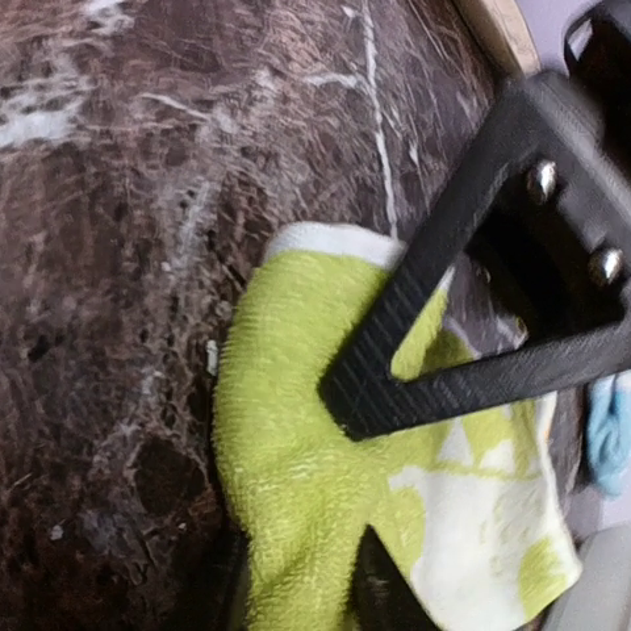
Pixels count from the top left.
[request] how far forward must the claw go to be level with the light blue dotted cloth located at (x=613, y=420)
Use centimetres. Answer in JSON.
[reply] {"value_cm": 19.8}
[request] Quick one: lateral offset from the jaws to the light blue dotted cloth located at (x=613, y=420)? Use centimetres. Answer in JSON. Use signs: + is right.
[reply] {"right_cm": 28.4}
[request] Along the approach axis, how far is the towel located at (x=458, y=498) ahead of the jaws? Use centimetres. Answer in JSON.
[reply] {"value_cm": 4.1}
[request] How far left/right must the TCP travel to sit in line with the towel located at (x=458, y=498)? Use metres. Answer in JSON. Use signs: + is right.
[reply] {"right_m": 0.057}
